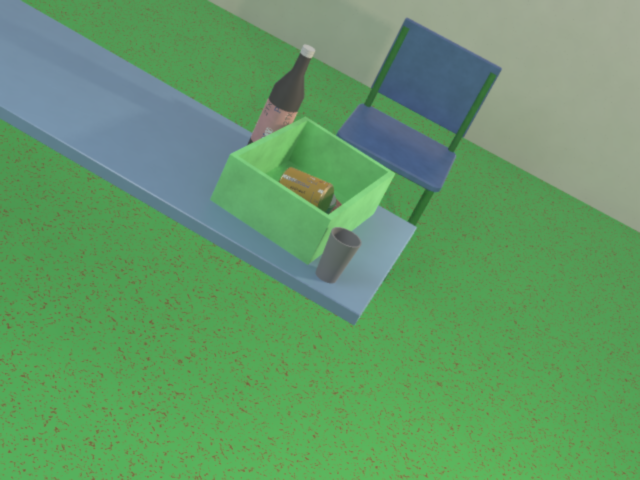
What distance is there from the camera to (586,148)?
5.835 m

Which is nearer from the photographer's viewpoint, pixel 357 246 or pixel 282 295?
pixel 357 246

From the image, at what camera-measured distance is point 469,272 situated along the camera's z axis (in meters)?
4.730

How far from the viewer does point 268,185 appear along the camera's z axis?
236.1 cm

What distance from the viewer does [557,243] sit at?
5.365 m

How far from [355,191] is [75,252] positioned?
131.9 cm

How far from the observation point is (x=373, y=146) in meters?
4.193

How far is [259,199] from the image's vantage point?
238.1cm

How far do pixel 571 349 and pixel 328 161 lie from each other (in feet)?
7.211

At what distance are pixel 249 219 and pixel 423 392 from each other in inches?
64.19

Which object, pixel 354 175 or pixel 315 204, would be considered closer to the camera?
pixel 315 204

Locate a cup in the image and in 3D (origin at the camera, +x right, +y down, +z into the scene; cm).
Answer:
[337,254], at (3.6, 3.0, 231.1)

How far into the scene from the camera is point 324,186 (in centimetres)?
244.8

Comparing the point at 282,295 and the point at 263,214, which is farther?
the point at 282,295

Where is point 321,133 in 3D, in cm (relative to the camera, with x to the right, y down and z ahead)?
(0.4, -25.5, 268.5)

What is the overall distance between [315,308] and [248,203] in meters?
1.639

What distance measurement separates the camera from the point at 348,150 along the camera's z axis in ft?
8.756

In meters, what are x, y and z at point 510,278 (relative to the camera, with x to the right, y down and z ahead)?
(0.822, 0.166, 4.846)
